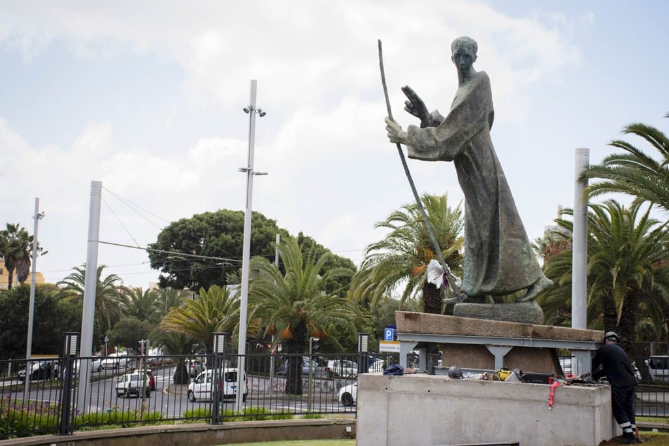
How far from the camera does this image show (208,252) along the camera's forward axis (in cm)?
5528

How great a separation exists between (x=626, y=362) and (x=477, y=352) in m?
1.63

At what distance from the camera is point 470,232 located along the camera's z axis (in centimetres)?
836

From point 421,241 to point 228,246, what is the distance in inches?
1360

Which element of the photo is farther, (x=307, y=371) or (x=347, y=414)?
(x=307, y=371)

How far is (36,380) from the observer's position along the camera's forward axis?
1152cm

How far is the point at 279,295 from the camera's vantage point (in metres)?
24.7

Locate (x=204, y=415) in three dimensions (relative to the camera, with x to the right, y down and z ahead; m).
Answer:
(-2.50, 3.72, 13.39)

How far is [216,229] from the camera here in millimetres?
56500

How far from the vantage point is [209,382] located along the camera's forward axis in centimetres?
1498

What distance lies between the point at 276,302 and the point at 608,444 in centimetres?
1832

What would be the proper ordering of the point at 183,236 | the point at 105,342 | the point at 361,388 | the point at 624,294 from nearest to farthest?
1. the point at 361,388
2. the point at 624,294
3. the point at 105,342
4. the point at 183,236

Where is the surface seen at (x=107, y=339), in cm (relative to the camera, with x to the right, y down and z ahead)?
(-1591, 815, 4866)

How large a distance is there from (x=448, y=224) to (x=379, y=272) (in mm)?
2718

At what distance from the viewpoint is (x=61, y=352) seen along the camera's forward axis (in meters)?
39.1

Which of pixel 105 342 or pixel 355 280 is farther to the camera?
pixel 105 342

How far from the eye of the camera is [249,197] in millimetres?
20125

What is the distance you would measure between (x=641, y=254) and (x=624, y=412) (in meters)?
13.4

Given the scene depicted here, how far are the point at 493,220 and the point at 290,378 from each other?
805 centimetres

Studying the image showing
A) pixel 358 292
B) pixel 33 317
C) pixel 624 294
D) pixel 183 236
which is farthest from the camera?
pixel 183 236

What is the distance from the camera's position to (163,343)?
3997 cm

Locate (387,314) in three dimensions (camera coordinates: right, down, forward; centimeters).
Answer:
(337, 586, 4450)
